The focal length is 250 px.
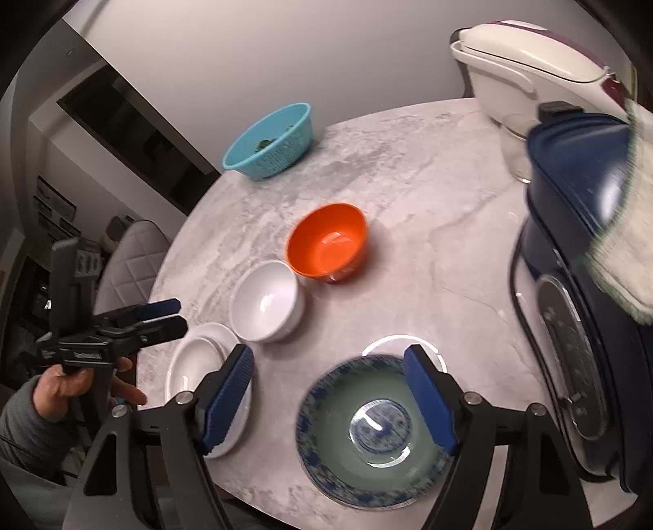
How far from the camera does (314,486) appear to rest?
0.215 metres

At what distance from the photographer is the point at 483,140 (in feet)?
1.050

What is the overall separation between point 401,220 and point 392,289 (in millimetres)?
104

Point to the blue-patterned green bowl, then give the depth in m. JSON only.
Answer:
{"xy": [338, 412], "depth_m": 0.232}

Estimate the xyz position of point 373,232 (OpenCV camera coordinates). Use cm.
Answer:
(6.3, -7.0, 33.9)

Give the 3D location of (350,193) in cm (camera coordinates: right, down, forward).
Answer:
(3.8, -14.8, 39.6)

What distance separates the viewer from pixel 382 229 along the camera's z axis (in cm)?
33.4

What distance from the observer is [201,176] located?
3.082 m

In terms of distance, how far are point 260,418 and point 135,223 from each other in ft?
3.004

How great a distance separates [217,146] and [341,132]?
0.904 m

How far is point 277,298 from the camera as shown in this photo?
1.190 feet

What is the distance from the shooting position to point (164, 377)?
0.417m

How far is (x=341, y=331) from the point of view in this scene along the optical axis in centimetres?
29.4

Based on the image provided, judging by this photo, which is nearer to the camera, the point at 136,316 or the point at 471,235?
the point at 136,316

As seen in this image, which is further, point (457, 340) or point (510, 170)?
point (510, 170)

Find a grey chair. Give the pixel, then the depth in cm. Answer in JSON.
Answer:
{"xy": [129, 260], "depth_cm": 73.5}

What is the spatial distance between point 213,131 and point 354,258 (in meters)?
1.183

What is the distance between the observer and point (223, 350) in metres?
0.327

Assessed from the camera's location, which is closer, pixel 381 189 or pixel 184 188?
pixel 381 189
